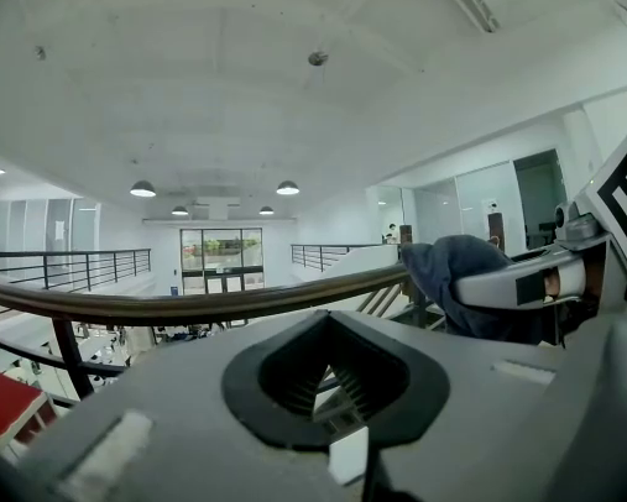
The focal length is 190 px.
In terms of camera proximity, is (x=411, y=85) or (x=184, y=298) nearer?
(x=184, y=298)

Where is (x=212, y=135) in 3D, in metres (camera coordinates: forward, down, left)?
(3.320, -2.420, 2.257)

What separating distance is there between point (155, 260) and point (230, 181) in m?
4.491

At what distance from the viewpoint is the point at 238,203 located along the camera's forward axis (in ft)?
19.744

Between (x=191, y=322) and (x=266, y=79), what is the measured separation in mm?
3280

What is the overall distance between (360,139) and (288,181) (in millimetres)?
1744

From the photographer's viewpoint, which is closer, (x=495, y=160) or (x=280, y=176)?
(x=495, y=160)

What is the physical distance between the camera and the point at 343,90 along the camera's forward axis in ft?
7.936

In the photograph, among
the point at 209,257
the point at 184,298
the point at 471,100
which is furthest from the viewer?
the point at 209,257

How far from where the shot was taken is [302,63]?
1852mm

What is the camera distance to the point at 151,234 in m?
6.164

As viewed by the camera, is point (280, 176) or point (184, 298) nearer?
point (184, 298)

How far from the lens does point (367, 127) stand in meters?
2.944

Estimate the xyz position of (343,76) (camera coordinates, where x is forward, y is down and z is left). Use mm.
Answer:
(2084, -2648, -430)

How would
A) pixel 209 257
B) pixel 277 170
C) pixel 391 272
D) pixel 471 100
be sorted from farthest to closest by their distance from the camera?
pixel 209 257 → pixel 277 170 → pixel 471 100 → pixel 391 272

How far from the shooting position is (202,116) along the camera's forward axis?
8.933 feet

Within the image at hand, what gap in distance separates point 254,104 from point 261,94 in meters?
0.282

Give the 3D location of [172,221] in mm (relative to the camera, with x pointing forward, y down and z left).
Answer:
(6164, -918, 5344)

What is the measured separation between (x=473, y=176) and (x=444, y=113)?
6.852ft

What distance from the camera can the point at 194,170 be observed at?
4.653 metres

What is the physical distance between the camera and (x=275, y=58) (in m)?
1.736

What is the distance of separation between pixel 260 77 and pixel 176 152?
307.5 centimetres

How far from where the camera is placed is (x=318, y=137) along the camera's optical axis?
3.777 meters
